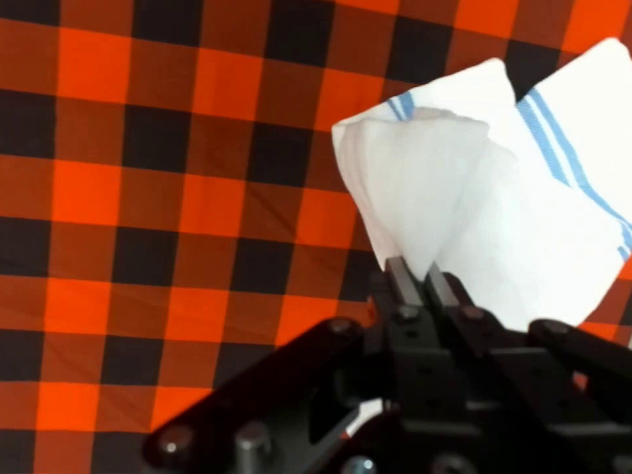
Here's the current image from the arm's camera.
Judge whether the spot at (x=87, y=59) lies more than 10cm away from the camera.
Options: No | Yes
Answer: Yes
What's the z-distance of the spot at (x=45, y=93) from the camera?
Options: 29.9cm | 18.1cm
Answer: 29.9cm
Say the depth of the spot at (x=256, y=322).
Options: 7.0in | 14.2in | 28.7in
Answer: 14.2in
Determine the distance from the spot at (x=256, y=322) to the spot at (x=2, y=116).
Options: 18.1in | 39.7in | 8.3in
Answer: 8.3in
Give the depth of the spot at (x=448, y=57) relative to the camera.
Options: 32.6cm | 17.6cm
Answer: 32.6cm
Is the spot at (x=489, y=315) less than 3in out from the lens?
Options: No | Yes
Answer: No
